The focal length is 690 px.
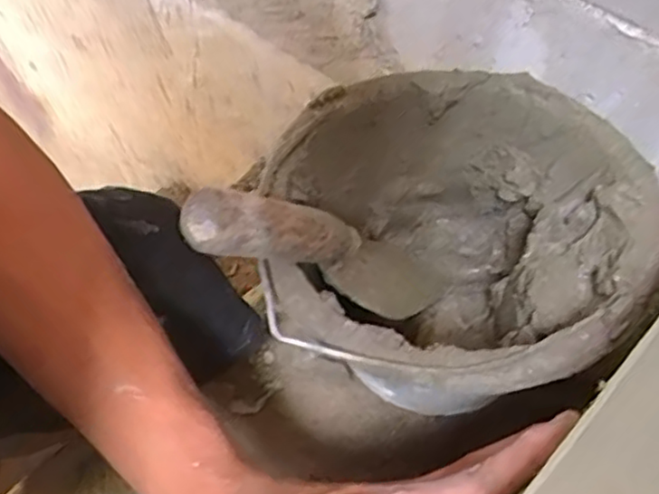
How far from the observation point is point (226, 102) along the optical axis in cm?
100.1

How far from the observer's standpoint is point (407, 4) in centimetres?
66.0

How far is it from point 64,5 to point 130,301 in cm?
101.2

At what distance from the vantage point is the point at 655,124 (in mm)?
550

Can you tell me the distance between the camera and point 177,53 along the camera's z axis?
1.00 m

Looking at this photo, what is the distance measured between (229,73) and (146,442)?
701mm

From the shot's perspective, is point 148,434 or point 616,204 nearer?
point 148,434

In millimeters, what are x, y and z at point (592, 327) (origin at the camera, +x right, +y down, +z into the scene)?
(143, 44, 375)

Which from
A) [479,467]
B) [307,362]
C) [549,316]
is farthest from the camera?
[307,362]

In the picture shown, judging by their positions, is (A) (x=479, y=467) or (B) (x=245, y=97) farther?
(B) (x=245, y=97)

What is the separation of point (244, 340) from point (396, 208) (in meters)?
0.17

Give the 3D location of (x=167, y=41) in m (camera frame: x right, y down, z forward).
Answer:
(-0.233, -0.297, 0.999)

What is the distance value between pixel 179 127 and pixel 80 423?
89.7cm

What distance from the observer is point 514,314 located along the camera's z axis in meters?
0.45

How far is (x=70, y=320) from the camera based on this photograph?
0.33 meters

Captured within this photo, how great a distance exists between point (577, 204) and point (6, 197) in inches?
13.85

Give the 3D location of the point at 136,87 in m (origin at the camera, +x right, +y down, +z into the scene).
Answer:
(-0.337, -0.279, 1.206)

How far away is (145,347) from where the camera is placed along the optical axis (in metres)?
0.34

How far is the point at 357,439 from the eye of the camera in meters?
0.52

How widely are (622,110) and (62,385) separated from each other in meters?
0.47

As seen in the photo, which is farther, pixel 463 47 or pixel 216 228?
pixel 463 47

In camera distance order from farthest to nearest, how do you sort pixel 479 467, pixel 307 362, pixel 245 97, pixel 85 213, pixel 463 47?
pixel 245 97 > pixel 463 47 > pixel 307 362 > pixel 85 213 > pixel 479 467

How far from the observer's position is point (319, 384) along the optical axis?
1.783 ft
